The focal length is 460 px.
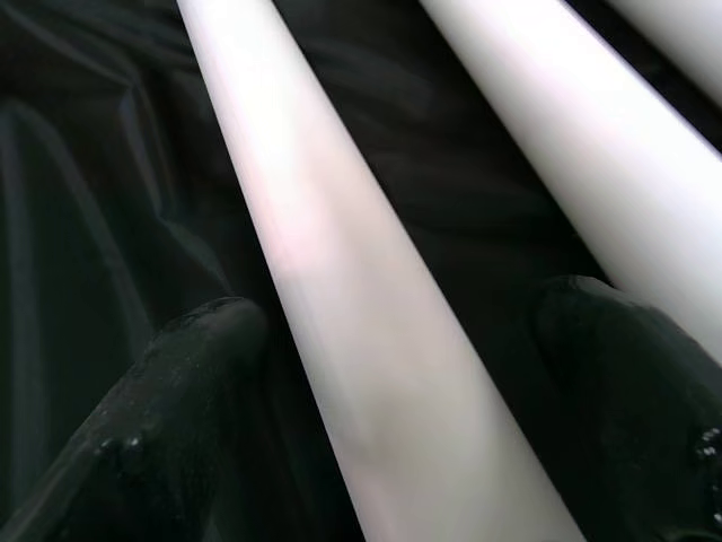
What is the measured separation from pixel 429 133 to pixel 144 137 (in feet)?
0.32

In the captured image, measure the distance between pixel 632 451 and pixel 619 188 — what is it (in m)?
0.07

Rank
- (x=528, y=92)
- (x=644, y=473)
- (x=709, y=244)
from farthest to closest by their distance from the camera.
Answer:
(x=528, y=92) > (x=709, y=244) > (x=644, y=473)

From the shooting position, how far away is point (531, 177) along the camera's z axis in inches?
5.50

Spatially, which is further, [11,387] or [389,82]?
[389,82]

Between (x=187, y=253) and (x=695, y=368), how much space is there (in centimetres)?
11.8

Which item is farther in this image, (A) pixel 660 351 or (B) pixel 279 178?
(B) pixel 279 178

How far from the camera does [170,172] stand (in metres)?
0.15

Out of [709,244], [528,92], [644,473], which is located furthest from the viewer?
[528,92]

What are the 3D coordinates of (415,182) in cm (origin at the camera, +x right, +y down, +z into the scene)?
(1.7, -2.7, 14.5)

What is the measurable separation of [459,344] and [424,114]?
0.09 metres

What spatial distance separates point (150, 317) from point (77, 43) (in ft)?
0.45

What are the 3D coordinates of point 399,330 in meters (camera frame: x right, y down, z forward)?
(0.008, 0.014, 0.097)

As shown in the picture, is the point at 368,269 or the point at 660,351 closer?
the point at 660,351

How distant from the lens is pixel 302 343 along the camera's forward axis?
0.10 meters

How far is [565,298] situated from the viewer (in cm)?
9.0

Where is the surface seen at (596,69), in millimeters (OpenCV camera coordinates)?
(65, -55, 126)

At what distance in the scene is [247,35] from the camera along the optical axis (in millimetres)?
148

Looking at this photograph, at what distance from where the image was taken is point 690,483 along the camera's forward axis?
0.189 ft

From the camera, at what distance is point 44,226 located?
0.14 m

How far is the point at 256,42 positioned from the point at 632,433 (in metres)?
0.15

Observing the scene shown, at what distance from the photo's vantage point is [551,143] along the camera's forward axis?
12.7 centimetres

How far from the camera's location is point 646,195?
10.8cm
